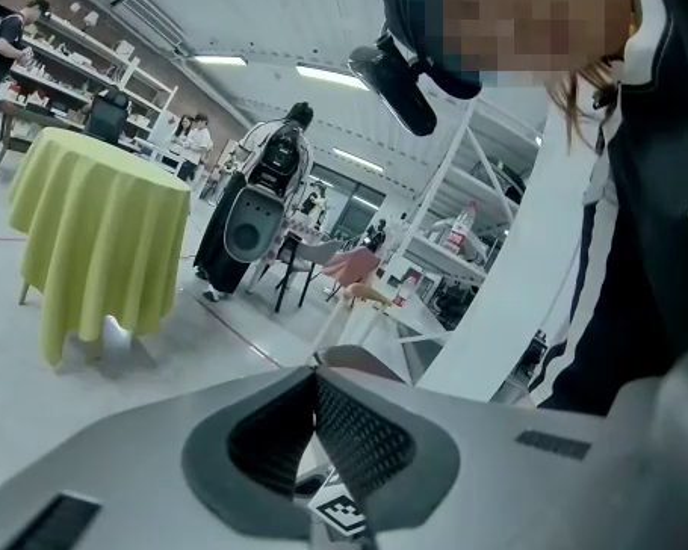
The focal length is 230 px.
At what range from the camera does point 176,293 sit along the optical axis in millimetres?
1232

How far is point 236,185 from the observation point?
137.6cm

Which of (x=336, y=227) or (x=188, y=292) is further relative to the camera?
(x=336, y=227)

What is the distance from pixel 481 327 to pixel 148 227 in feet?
4.576

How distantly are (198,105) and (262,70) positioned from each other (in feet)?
6.930

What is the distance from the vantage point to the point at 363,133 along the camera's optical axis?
4.158 meters

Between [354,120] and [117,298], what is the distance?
14.976 feet

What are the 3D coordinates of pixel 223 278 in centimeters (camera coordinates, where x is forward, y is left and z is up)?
(151.6, 88.6, -3.8)

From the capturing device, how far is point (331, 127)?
14.779 ft

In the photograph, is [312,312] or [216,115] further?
[216,115]

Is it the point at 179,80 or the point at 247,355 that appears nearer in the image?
the point at 247,355

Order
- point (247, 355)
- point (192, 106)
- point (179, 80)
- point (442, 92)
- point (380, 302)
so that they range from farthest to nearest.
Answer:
1. point (192, 106)
2. point (179, 80)
3. point (442, 92)
4. point (247, 355)
5. point (380, 302)

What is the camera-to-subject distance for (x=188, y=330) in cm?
103.6

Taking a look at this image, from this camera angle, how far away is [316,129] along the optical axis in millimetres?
4694

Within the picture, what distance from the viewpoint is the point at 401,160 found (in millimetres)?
4484

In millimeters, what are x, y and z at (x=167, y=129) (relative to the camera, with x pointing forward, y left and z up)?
(3249, 3589, 3013)

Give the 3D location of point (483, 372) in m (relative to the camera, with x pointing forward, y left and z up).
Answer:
(0.964, -0.656, -0.459)

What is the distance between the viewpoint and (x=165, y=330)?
36.36 inches

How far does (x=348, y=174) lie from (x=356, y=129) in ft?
3.723

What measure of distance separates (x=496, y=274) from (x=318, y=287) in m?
2.674

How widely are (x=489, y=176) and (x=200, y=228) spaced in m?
3.275

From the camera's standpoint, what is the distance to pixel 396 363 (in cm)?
191.0

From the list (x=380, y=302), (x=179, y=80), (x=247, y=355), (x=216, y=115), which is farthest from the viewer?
(x=216, y=115)
